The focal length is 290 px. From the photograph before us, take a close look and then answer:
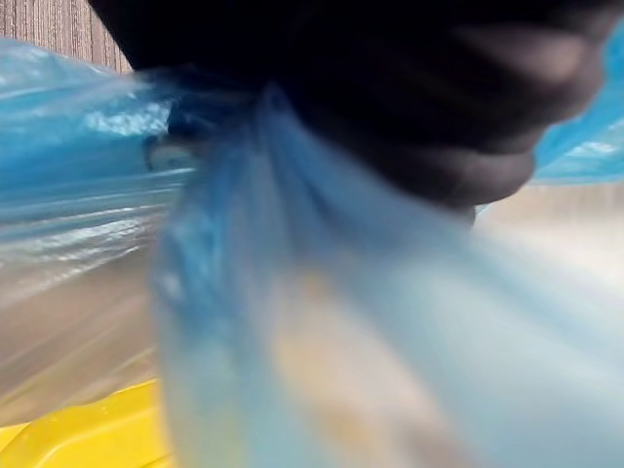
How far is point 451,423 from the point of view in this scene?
0.126 meters

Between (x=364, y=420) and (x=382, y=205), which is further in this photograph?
(x=364, y=420)

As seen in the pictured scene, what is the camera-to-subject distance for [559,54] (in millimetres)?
45

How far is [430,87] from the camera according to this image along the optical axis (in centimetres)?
5.4

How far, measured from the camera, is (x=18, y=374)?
0.126 meters

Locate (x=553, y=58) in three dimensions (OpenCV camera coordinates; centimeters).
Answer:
(3.7, -2.9, 4.6)

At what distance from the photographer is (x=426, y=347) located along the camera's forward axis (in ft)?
0.414

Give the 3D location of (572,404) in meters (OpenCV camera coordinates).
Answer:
(0.127, 0.080, 0.146)

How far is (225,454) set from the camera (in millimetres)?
113

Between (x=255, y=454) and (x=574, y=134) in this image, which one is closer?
(x=255, y=454)

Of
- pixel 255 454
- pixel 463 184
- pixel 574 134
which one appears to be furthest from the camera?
pixel 574 134

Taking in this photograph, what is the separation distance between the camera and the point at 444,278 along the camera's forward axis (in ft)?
0.435

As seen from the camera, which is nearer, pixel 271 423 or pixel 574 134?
pixel 271 423

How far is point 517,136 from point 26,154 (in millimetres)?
142

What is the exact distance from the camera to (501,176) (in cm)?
6.7

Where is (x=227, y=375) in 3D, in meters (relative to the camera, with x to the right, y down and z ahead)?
(-0.036, 0.052, 0.116)

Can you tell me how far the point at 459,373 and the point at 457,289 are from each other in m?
0.039

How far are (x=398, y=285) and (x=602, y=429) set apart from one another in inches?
5.34

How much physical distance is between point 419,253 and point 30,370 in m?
0.180

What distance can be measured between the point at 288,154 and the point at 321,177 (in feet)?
0.038

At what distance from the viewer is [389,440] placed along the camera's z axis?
0.118 meters

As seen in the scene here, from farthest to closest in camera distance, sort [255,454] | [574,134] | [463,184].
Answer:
[574,134] → [255,454] → [463,184]

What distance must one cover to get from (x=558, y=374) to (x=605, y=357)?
0.132 ft
